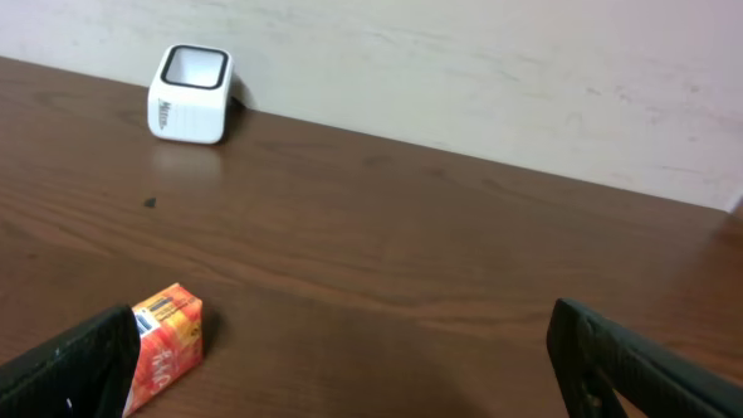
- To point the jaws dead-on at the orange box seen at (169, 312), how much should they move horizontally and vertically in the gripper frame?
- 0.092 m left / 0.082 m down
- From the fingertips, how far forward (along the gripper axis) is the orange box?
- 0.101 m
